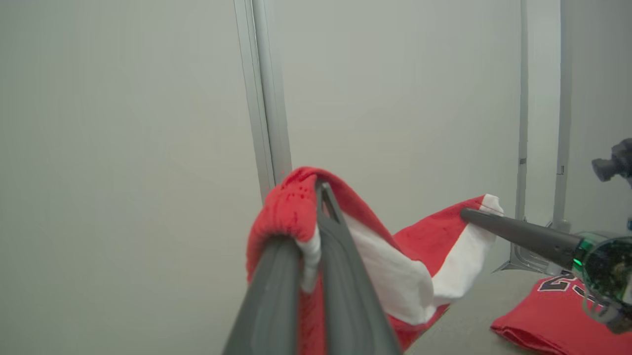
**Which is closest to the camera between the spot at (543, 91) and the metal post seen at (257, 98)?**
The metal post seen at (257, 98)

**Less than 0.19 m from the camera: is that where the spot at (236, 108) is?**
No

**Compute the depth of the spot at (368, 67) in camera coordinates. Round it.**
0.52 m

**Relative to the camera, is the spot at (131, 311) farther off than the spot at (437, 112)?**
No

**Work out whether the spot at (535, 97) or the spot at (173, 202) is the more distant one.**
The spot at (535, 97)

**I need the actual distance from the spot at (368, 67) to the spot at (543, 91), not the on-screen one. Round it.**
0.87 m

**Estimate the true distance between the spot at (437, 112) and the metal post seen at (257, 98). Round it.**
0.49 m

